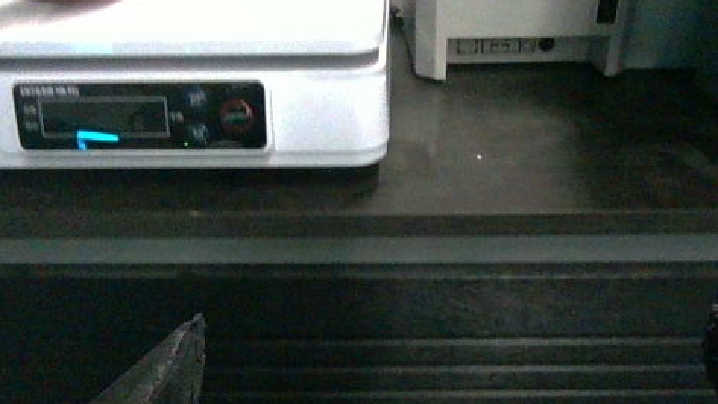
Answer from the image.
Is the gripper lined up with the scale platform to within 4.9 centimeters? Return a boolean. false
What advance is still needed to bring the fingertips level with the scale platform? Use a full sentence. The scale platform lies ahead of the gripper tips, along the gripper axis, by 23.0 centimeters.
